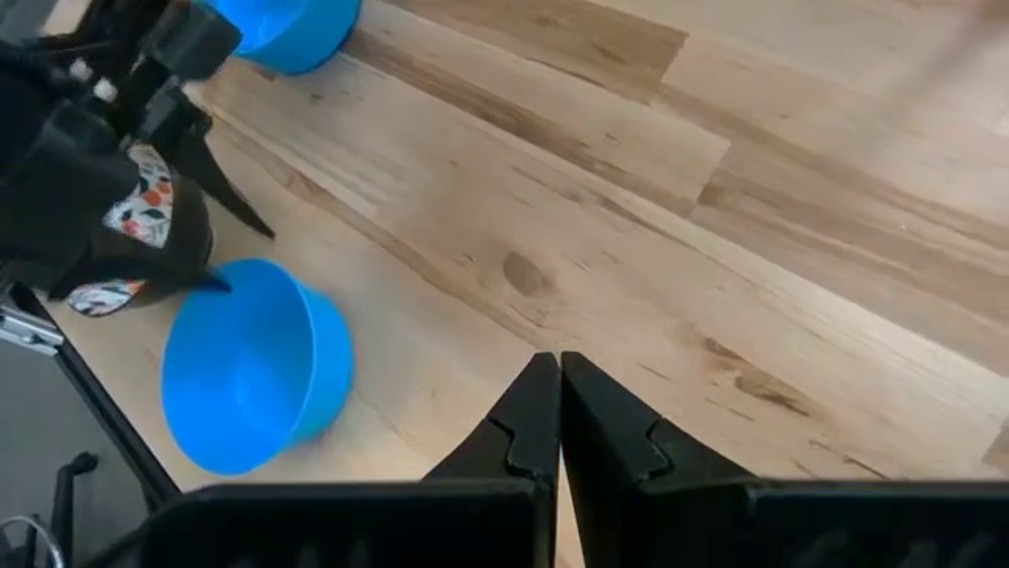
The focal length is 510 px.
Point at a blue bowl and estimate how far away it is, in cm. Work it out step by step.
Position in the image: (257, 369)
Endpoints: (164, 408), (338, 313)
Apparent size = √((338 − 164)² + (408 − 313)²) = 198 px
True size ≈ 12.1 cm
Distance = focal length × true size ÷ apparent size = 510 × 12.1 ÷ 198 = 31.2 cm
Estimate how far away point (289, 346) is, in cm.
33.4
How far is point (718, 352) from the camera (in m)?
0.236
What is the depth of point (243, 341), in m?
0.341
